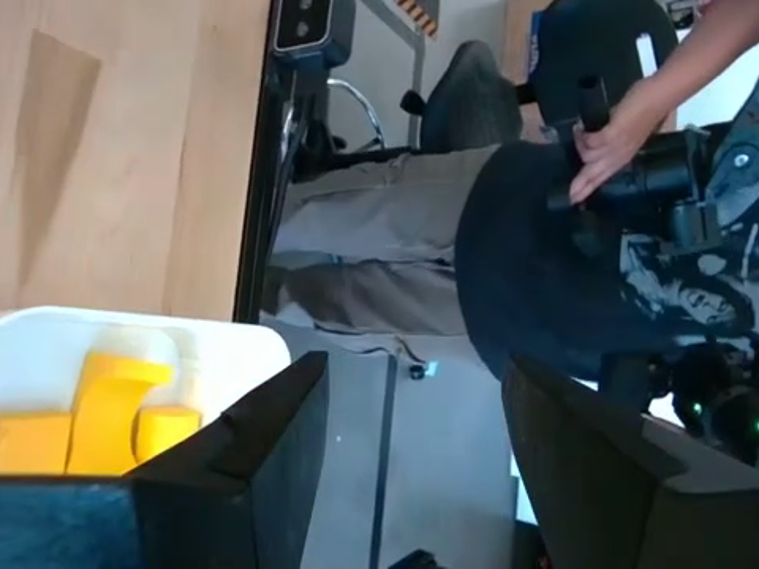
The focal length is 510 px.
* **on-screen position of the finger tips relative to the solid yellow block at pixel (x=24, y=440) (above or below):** above
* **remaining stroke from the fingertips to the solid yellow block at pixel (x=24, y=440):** 93 millimeters
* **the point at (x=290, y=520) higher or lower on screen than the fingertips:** lower
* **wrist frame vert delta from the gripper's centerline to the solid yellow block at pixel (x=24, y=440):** 86 millimeters down
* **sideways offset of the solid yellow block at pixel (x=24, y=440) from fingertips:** 169 millimeters left
